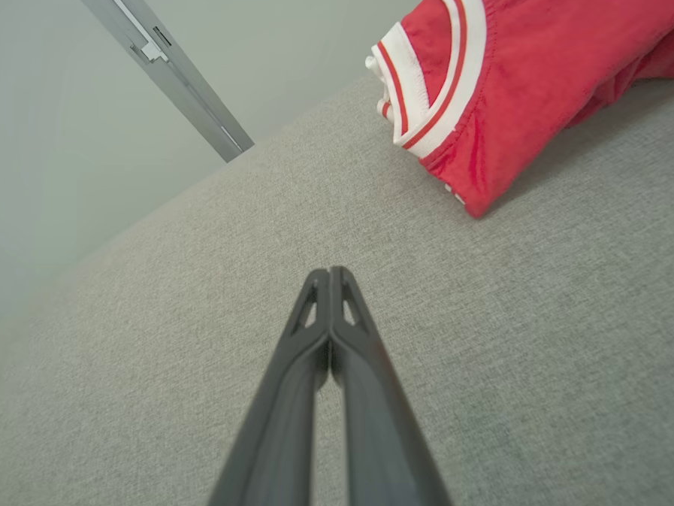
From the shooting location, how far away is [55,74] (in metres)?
0.558

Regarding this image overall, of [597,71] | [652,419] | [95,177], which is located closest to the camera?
[652,419]

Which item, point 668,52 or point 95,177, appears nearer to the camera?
point 668,52

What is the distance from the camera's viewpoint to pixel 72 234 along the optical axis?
75.8 cm

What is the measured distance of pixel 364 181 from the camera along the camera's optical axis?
0.264 m

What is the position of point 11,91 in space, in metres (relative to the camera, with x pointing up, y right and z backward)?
(0.266, -0.534, -0.560)

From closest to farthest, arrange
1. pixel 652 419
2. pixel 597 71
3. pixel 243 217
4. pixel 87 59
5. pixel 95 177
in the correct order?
1. pixel 652 419
2. pixel 597 71
3. pixel 243 217
4. pixel 87 59
5. pixel 95 177

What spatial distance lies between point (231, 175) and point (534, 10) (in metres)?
0.289

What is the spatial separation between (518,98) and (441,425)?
15.8 cm

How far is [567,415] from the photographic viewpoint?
14.0 cm

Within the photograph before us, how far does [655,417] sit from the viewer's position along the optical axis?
0.129 metres

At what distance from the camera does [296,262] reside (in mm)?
247

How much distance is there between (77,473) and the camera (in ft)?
0.765

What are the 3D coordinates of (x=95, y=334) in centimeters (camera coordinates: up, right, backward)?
(-7.3, -21.6, -31.7)

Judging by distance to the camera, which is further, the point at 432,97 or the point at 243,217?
the point at 243,217

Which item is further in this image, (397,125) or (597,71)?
(397,125)

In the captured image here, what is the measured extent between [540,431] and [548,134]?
0.132m

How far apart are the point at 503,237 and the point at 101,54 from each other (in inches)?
26.05

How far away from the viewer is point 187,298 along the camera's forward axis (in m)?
0.282

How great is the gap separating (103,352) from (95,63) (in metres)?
0.509

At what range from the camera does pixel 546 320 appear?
0.161 meters

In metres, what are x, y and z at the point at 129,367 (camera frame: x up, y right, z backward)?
(-0.085, -0.154, -0.267)

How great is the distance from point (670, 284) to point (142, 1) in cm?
68.9
